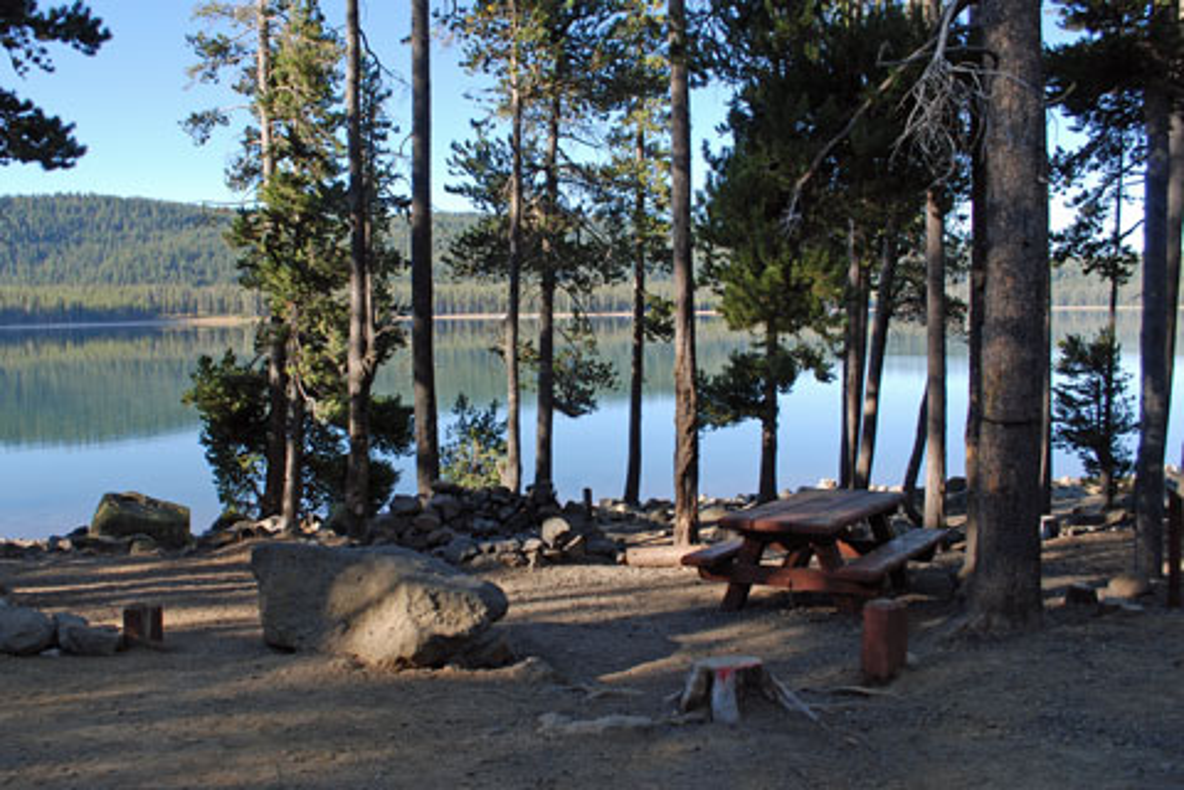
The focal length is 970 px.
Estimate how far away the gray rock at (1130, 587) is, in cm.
770.3
